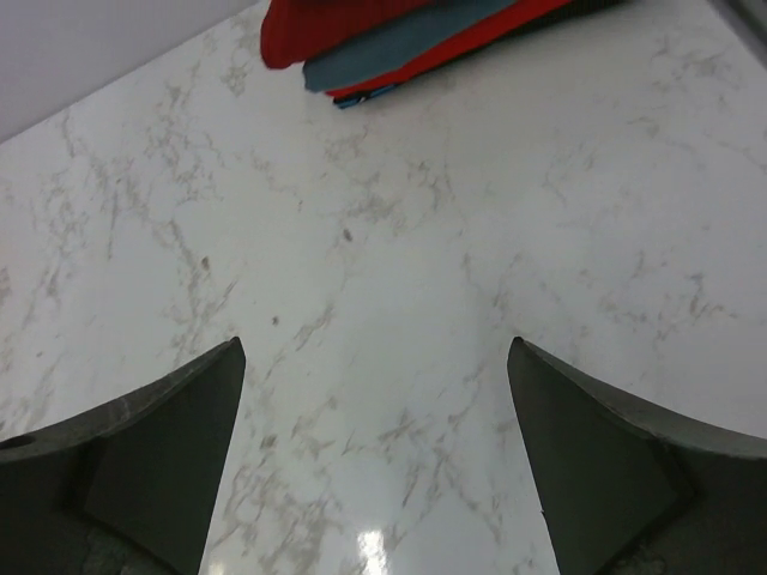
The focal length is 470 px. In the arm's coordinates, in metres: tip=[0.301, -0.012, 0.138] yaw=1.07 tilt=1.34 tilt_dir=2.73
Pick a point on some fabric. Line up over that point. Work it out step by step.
Fabric: pixel (300, 29)
Spot straight below the gripper: (462, 423)
Offset right in the picture ≈ -0.066 m
Offset up in the picture ≈ 0.239 m
Picture right, in the arm's axes = (cos(yaw), sin(yaw)) = (cos(1.07), sin(1.07)) = (0.480, 0.877)
Picture up, in the arm's axes = (-sin(yaw), cos(yaw)) = (-0.877, 0.480)
Move = offset right * picture right + offset up * picture up = -0.066 * (0.480, 0.877) + 0.239 * (-0.877, 0.480) = (-0.241, 0.057) m
New position = tip + move = (0.301, -0.012) + (-0.241, 0.057) = (0.060, 0.045) m
Length of the move = sqrt((-0.241)^2 + 0.057^2) = 0.248 m
Already lined up (within 0.02 m)? 0.248 >= 0.02, so no
